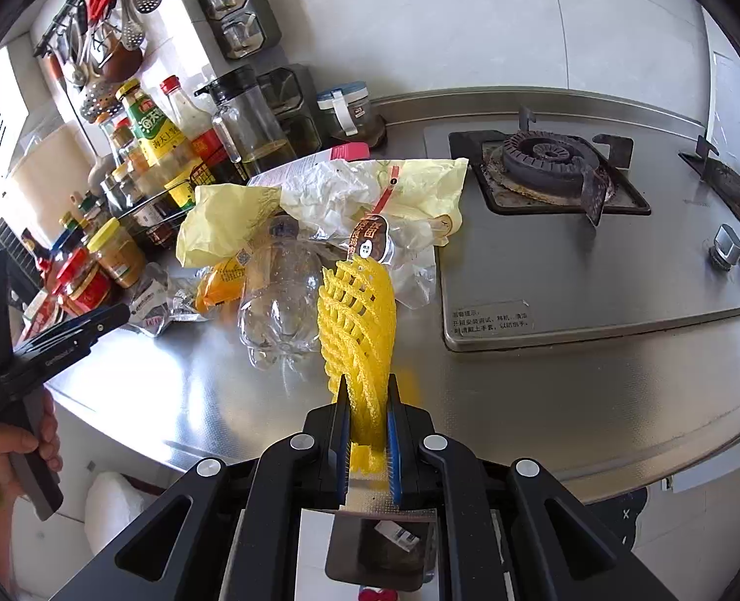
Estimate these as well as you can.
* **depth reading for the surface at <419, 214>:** 0.221 m.
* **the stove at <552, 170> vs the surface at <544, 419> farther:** The stove at <552, 170>.
